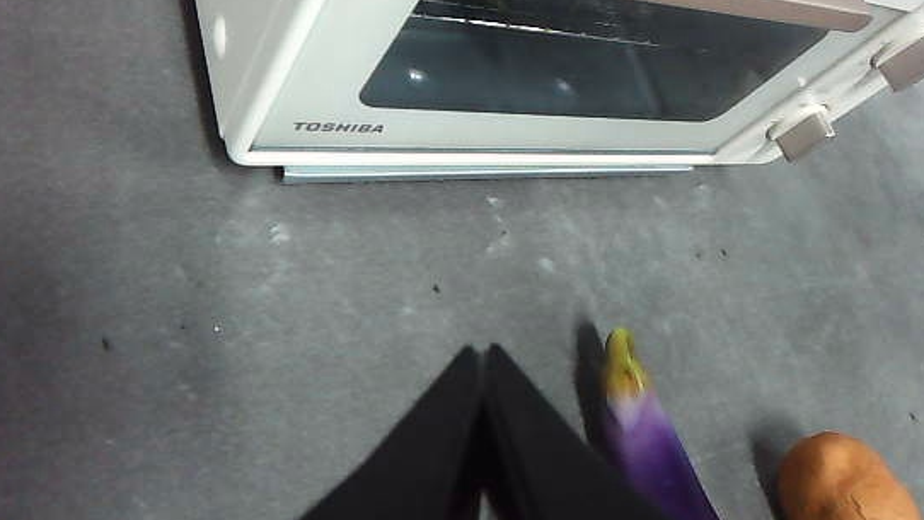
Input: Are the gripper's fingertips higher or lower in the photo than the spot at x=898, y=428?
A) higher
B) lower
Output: A)
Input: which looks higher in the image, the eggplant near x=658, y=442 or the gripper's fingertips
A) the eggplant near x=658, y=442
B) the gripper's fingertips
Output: B)
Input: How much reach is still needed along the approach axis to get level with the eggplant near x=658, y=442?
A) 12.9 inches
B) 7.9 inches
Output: B)
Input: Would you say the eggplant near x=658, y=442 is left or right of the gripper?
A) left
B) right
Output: B)
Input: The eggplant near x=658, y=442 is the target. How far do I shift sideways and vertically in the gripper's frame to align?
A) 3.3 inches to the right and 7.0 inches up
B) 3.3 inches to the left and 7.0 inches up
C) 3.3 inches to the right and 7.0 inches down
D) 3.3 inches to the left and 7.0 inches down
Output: C)
